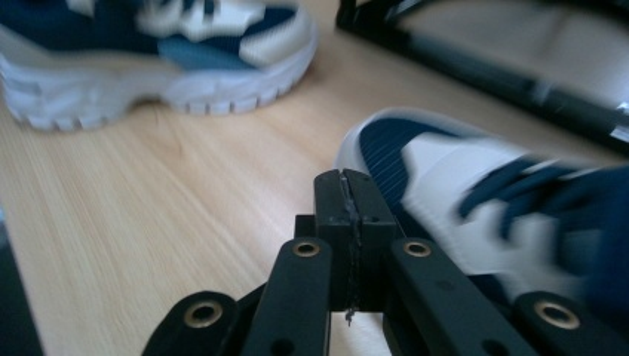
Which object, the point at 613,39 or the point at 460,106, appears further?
the point at 613,39

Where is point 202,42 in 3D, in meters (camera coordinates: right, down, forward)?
(-0.071, -0.086, 0.205)

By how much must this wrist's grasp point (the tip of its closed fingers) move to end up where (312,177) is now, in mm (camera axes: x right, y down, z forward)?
(-10, -7, 78)

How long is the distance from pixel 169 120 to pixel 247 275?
137mm

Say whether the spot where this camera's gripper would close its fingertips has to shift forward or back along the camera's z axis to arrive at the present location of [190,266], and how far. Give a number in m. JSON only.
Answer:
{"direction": "forward", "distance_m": 0.045}

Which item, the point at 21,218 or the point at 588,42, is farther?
the point at 588,42

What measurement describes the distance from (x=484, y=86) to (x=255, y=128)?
0.533 feet

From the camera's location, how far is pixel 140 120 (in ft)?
0.764

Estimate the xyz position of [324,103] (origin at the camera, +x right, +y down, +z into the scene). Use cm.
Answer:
(0.8, -5.4, 23.4)

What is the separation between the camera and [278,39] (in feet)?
0.714

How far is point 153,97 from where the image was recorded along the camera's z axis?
0.772 feet

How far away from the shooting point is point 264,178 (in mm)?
191

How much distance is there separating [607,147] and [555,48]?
0.119 m

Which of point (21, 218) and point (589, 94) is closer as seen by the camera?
point (21, 218)

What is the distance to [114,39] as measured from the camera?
194mm

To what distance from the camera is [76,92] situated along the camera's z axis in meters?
0.215

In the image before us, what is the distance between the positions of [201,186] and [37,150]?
0.127 meters

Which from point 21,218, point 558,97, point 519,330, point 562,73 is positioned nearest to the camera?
point 519,330

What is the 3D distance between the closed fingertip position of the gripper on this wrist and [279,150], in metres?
0.101

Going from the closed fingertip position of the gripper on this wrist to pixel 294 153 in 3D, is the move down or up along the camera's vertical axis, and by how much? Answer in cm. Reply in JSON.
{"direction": "up", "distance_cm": 2.2}

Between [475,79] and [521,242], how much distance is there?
18.0 centimetres

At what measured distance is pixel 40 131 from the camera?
0.232 m

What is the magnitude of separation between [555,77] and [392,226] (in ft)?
0.813

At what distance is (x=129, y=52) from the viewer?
0.202 meters

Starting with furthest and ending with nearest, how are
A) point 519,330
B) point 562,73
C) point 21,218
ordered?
1. point 562,73
2. point 21,218
3. point 519,330

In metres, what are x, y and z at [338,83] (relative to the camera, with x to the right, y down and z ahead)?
(0.020, -0.072, 0.248)

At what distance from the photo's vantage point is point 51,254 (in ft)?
0.547
